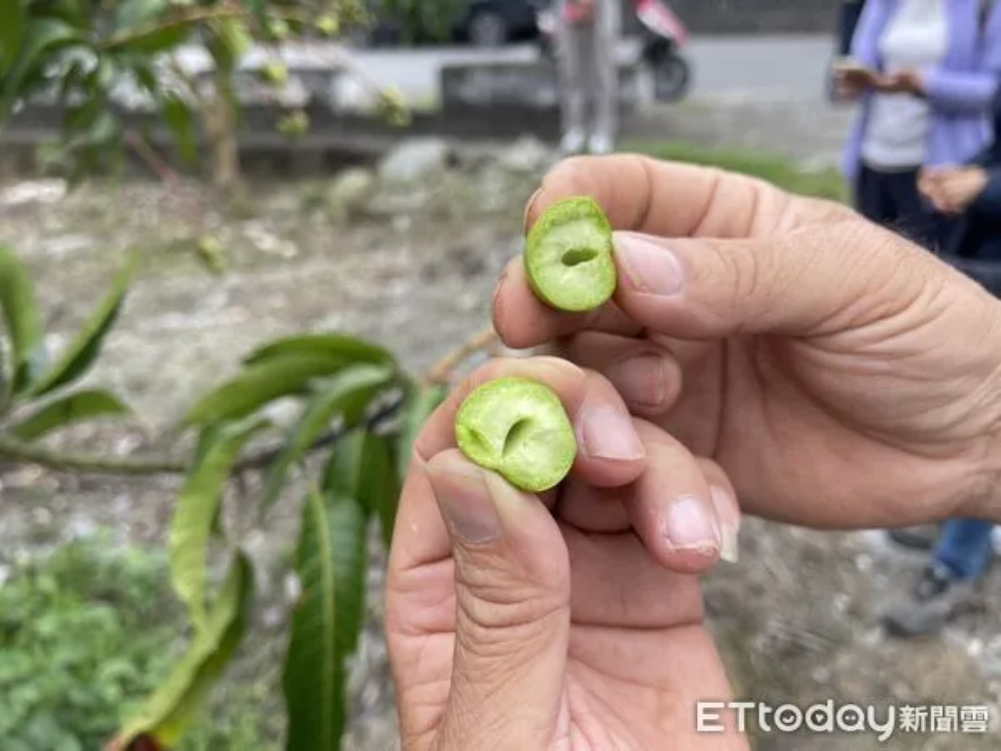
At what distance from the camera does the dark shoe at pixel (930, 603) appear? Give it in m. -> 3.78 metres
Could you tell me how far apart the spot at (814, 621) and the dark shoe at pixel (930, 603) really are? Give it in m. -> 0.28 metres
How distant is the spot at (718, 267) from the spot at (726, 416)? Give it in m. -> 0.44 metres
Depth check: which is nearer the camera, the spot at (814, 621) or the spot at (975, 448)? -> the spot at (975, 448)
Work out how far the spot at (726, 416) is from the camera's viewpoint. Give it in m. -> 2.63 metres
depth from camera for the spot at (718, 267)
Give it in m. -> 2.25 metres
